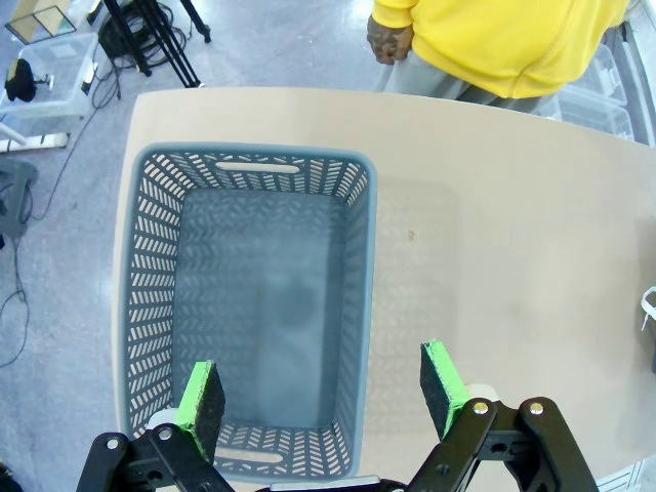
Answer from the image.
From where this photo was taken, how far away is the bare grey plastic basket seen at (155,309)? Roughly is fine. 14 in
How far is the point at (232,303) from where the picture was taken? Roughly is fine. 17 in
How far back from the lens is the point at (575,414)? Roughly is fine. 17 in
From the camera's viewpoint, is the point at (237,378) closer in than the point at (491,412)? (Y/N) N
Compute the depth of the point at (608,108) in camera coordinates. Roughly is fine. 54 in
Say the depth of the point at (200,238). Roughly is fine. 17 in
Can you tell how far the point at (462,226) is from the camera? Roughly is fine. 18 in
